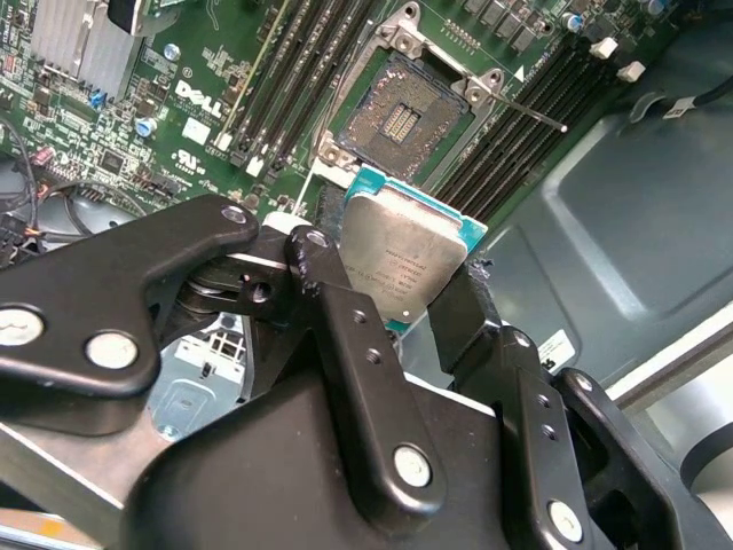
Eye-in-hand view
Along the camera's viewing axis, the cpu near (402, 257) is 14.4 cm out.
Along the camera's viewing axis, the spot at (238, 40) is 23.0 cm out.
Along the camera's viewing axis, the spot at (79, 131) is 25.8 cm out.
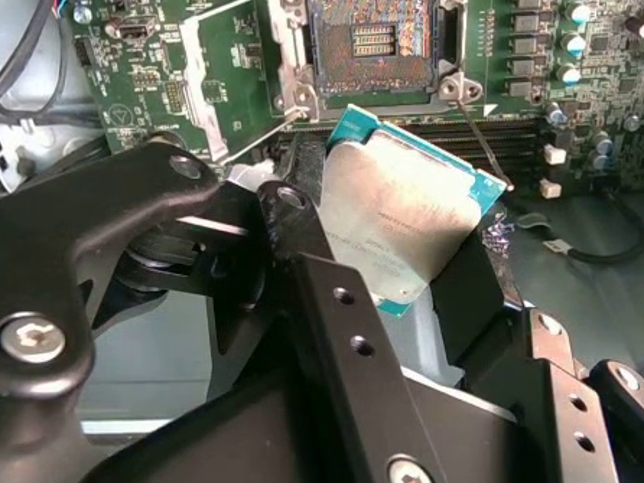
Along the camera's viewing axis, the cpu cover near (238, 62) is 27.8 cm out.
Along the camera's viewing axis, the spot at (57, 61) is 29.9 cm out.
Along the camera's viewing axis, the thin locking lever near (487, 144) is 28.6 cm out.
